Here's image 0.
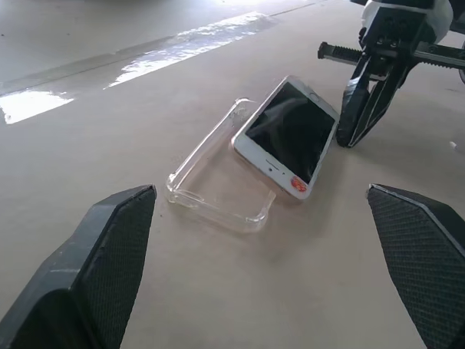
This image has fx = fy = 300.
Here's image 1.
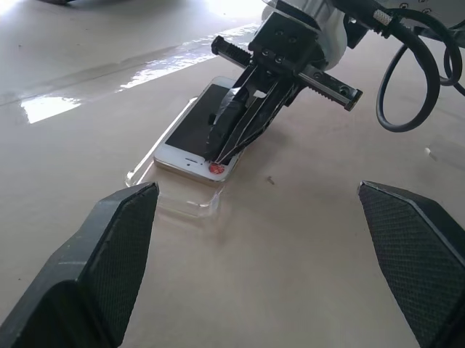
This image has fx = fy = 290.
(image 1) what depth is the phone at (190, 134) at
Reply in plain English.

The camera's distance to the phone at (190, 134) comes out to 20.9 centimetres.

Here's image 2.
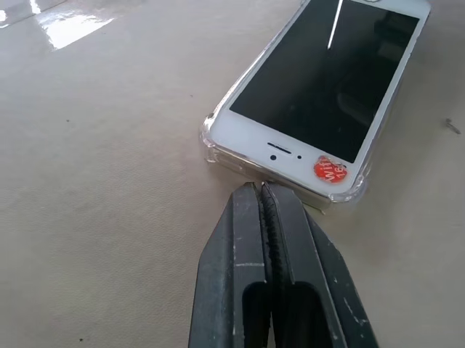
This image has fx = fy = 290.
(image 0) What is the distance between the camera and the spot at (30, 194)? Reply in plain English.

Relative to the camera, the spot at (30, 194) sits at a depth of 15.0 centimetres.

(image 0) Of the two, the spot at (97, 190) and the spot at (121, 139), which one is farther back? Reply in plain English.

In terms of distance to the camera, between the spot at (97, 190) and the spot at (121, 139) the larger belongs to the spot at (121, 139).

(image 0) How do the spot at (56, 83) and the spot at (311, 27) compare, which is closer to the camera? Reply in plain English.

Between the spot at (56, 83) and the spot at (311, 27), the one that comes first in depth is the spot at (56, 83).

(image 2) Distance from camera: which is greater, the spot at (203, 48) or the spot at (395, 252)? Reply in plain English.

Comparing the spot at (203, 48) with the spot at (395, 252), the object at greater depth is the spot at (203, 48).

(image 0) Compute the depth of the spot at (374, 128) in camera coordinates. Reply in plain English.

The spot at (374, 128) lies at roughly 24.4 centimetres from the camera.

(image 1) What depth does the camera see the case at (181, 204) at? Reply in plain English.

The camera's distance to the case at (181, 204) comes out to 17.0 centimetres.

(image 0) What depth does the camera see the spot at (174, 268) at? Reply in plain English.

The spot at (174, 268) is at a depth of 13.2 centimetres.

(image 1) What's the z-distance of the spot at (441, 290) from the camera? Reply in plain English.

The spot at (441, 290) has a depth from the camera of 6.2 centimetres.

